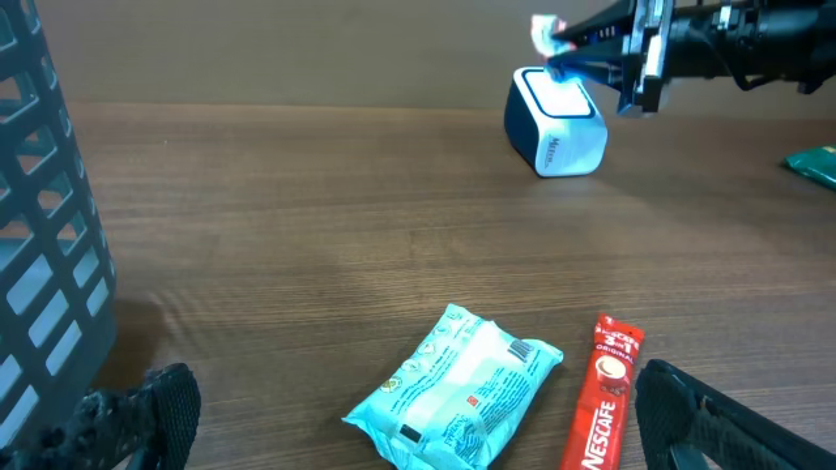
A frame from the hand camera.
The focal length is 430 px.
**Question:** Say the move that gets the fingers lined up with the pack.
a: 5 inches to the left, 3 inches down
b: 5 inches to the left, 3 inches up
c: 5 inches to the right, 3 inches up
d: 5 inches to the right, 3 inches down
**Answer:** c: 5 inches to the right, 3 inches up

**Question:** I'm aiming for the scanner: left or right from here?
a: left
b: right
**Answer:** b: right

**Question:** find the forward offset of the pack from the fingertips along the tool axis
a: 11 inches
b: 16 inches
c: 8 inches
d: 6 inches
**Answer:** b: 16 inches

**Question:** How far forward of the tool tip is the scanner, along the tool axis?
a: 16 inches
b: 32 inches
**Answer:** a: 16 inches

